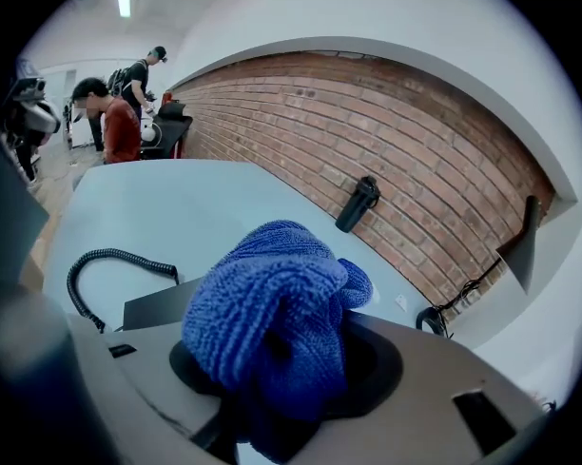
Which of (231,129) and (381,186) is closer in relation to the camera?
(381,186)

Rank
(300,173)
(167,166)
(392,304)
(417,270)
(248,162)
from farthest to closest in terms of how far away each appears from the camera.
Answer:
(248,162) → (300,173) → (417,270) → (167,166) → (392,304)

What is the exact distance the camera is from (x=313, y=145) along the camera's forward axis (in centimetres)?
57.1

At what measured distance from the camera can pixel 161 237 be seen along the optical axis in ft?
0.665

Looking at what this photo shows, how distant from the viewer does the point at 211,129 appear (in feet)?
3.371

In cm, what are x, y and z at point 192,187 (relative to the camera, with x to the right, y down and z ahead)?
(-28.3, -13.0, 35.6)

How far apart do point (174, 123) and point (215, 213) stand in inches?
60.47

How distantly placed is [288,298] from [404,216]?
556mm

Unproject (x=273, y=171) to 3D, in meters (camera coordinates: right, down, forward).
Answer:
(-0.093, -0.327, 0.733)

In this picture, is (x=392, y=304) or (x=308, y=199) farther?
(x=308, y=199)

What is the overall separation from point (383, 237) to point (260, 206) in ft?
1.509

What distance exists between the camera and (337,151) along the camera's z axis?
0.521m

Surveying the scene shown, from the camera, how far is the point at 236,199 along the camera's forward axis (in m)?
0.401

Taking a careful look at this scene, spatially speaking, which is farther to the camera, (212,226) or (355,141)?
(355,141)

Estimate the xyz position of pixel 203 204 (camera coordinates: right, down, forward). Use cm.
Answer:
(-21.7, -6.9, 31.9)

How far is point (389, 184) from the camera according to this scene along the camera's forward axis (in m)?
0.441

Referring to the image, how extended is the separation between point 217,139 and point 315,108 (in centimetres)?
89.8

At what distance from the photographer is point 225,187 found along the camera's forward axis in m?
0.431

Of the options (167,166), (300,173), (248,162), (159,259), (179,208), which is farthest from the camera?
(248,162)

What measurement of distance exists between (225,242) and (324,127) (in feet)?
1.931

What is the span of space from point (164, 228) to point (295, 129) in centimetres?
66.4

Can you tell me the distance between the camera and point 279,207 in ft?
1.521

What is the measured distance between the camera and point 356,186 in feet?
1.534
